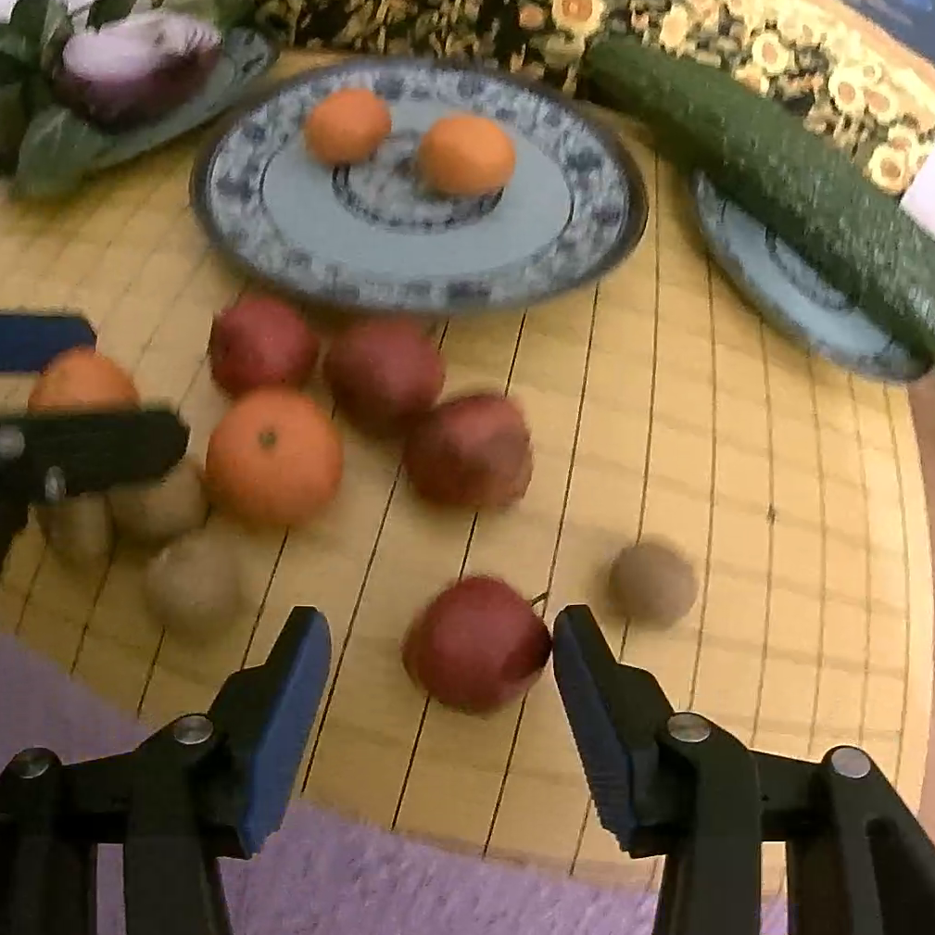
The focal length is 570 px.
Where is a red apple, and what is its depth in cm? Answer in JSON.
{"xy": [476, 644], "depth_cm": 11.0}
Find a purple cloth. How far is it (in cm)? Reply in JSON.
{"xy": [351, 917], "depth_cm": 10.2}
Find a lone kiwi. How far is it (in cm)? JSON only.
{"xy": [652, 584], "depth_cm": 13.3}
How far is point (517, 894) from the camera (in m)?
0.108
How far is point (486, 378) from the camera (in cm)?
17.4
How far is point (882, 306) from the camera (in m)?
0.179
